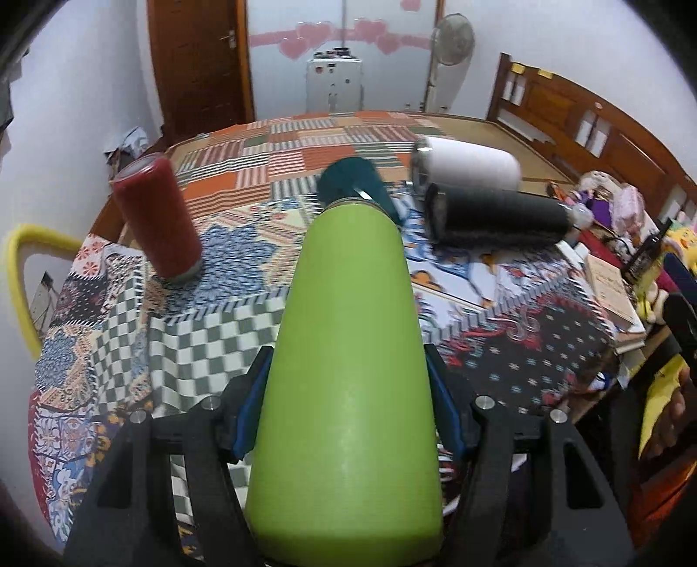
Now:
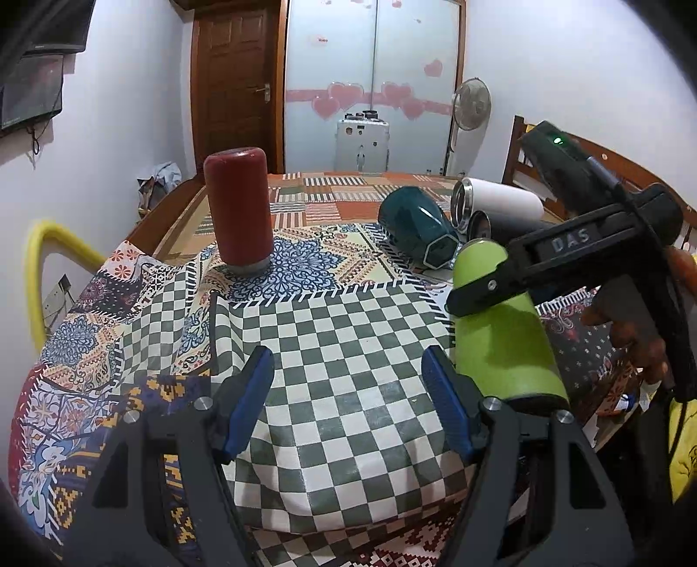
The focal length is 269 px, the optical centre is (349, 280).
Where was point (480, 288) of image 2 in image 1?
moved
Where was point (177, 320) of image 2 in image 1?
[130, 333]
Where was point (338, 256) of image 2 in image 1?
[271, 246]
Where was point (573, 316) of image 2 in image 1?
[540, 314]
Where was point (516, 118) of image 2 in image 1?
[502, 55]
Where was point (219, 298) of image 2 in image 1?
[154, 319]
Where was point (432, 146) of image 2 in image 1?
[411, 80]
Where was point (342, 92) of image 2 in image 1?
[311, 31]
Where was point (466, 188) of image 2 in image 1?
[425, 150]
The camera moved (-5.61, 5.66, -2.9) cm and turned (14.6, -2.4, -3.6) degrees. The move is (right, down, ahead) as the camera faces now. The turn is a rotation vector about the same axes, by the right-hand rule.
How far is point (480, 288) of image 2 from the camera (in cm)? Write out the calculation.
Match in image 1: it moved, so can't triangulate
Depth ~ 13.9 cm
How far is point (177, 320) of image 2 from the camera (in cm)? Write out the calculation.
Match in image 1: (130, 333)
Lens distortion: too large to triangulate
Depth ~ 24.0 cm
